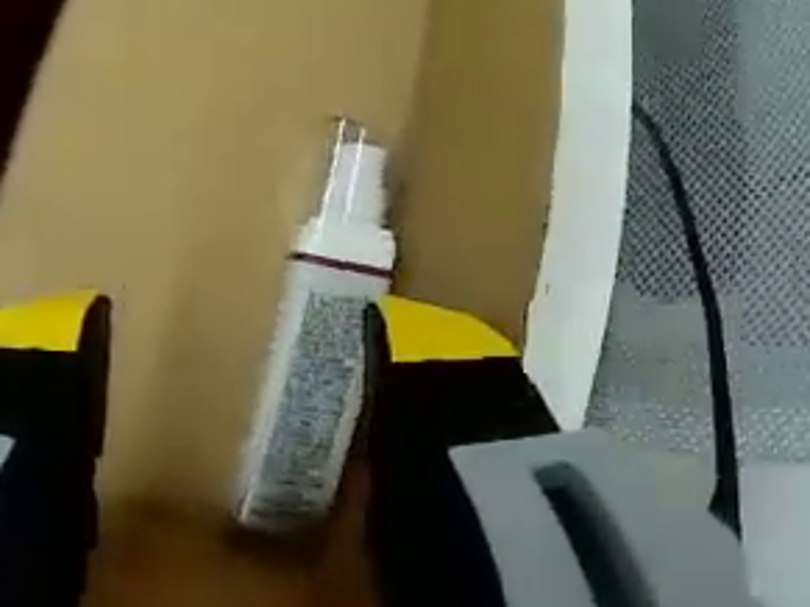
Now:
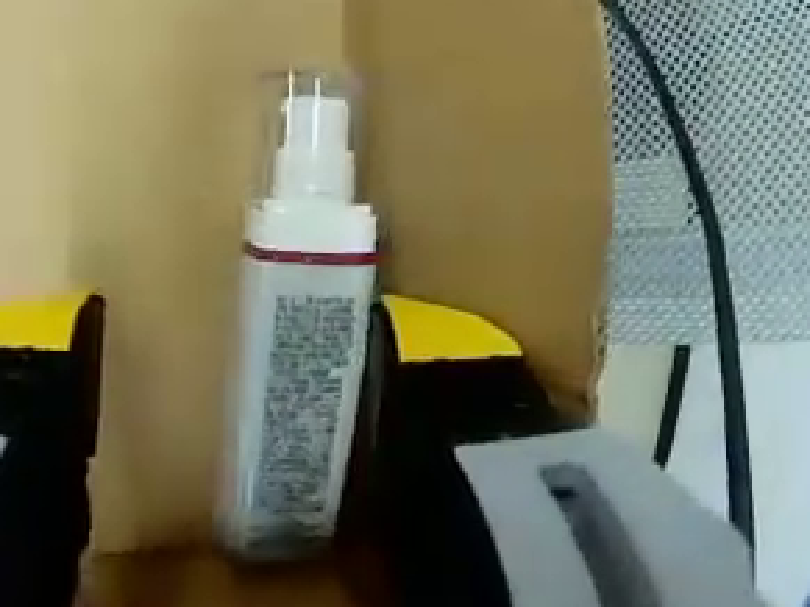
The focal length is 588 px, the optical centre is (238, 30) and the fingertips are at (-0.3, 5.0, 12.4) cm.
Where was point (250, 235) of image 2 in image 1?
[294, 248]
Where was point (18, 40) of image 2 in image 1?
[151, 80]
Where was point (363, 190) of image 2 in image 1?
[389, 218]
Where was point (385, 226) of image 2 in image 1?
[404, 249]
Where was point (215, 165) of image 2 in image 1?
[281, 191]
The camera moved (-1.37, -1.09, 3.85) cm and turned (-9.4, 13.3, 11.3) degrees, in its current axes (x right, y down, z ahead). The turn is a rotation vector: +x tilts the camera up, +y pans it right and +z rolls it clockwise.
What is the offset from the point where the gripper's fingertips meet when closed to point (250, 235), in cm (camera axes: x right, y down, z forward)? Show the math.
Same point in image 1: (294, 248)
Lens distortion: small
With the camera's turn undone = (294, 248) rotated by (9.4, -13.3, -11.3) degrees = (189, 142)
Disparity in y = 142 - 235 = -93 px
Pixels from centre = 142 - 30 = 112 px
Depth = (focal length * move down - pixels from centre * move ahead) / disparity = (588 * (-1.09) - 112 * 3.85) / (-93) = (-640.92 - 431.2) / (-93) = -1072.12 / (-93) = 11.5 cm
Right of the camera ~ 0.2 cm
Down from the camera ~ 4.2 cm
From the fingertips = (right, down, depth) - fingertips = (0.2, 4.2, 11.5) - (-0.3, 5.0, 12.4) = (0.5, -0.8, -0.9) cm
Between the fingers? yes
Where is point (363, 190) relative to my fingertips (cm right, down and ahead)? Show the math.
Same point in image 1: (389, 218)
Lens distortion: too large to triangulate
Depth ~ 14.3 cm
Right of the camera ~ 3.2 cm
Down from the camera ~ 4.1 cm
From the fingertips = (right, down, depth) - fingertips = (3.2, 4.1, 14.3) - (-0.3, 5.0, 12.4) = (3.5, -0.9, 1.9) cm
Between the fingers? no
